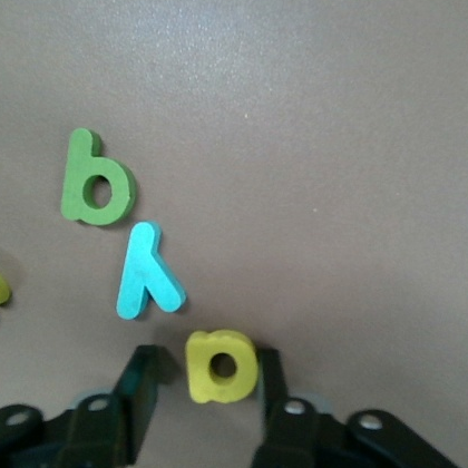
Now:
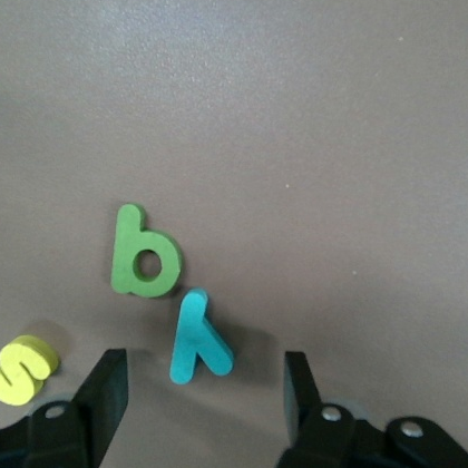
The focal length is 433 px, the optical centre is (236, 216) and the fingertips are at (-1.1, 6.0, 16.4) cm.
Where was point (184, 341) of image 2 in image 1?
[132, 274]
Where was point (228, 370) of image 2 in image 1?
[177, 307]
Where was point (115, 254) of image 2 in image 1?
[65, 179]
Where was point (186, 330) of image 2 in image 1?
[135, 262]
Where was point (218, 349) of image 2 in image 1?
[167, 284]
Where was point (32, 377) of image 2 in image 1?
out of view
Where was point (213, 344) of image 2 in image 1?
[162, 279]
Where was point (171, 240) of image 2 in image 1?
[123, 167]
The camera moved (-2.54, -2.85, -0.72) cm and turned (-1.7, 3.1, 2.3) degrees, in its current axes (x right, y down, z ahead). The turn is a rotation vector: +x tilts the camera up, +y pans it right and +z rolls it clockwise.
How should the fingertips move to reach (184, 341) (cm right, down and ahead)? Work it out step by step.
Same point in image 1: (132, 274)
Lens distortion: small
Without the rotation = (132, 274) rotated by (1.7, -3.1, -2.3) degrees = (110, 266)
Disparity in y = 266 - 341 = -75 px
Pixels from centre = 266 - 216 = 50 px
Depth = (focal length · move down - pixels from centre · move ahead) / disparity = (433 · (-2.85) - 50 · (-0.72)) / (-75) = (-1234.05 - (-36)) / (-75) = -1198.05 / (-75) = 16.0 cm
Right of the camera = (x - centre x) · depth / focal length = (184 - 236) · 16.0 / 433 = -1.9 cm
Down from the camera = (y - centre y) · depth / focal length = (341 - 216) · 16.0 / 433 = 4.6 cm
Offset = (right, down, depth) - fingertips = (-1.9, 4.6, 16.0) - (-1.1, 6.0, 16.4) = (-0.8, -1.4, -0.4) cm
Is that point where the fingertips would close? maybe
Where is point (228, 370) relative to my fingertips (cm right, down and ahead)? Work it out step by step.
Same point in image 1: (177, 307)
Lens distortion: small
Without the rotation = (177, 307) rotated by (1.7, -3.1, -2.3) degrees = (157, 297)
Disparity in y = 297 - 370 = -73 px
Pixels from centre = 297 - 216 = 81 px
Depth = (focal length · move down - pixels from centre · move ahead) / disparity = (433 · (-2.85) - 81 · (-0.72)) / (-73) = (-1234.05 - (-58.32)) / (-73) = -1175.73 / (-73) = 16.1 cm
Right of the camera = (x - centre x) · depth / focal length = (228 - 236) · 16.1 / 433 = -0.3 cm
Down from the camera = (y - centre y) · depth / focal length = (370 - 216) · 16.1 / 433 = 5.7 cm
Offset = (right, down, depth) - fingertips = (-0.3, 5.7, 16.1) - (-1.1, 6.0, 16.4) = (0.8, -0.3, -0.3) cm
Is that point where the fingertips would close? yes
